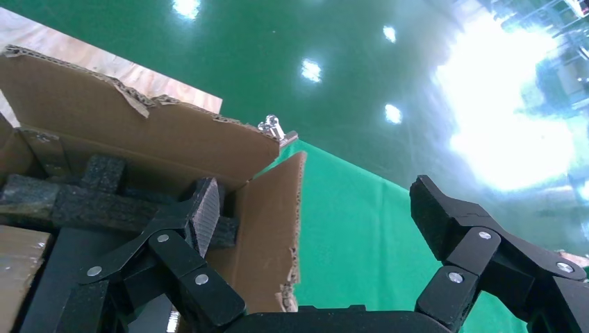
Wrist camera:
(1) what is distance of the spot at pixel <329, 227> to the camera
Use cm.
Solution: It's about 59.1 centimeters away.
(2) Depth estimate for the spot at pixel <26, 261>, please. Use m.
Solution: Close to 0.339 meters.
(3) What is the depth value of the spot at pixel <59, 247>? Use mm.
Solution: I'd estimate 363 millimeters.
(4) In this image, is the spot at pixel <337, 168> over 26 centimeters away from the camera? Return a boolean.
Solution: True
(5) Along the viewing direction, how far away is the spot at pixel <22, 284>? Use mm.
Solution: Maybe 334 millimeters.
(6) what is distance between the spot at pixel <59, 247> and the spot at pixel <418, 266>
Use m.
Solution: Around 0.643 meters, point to point.
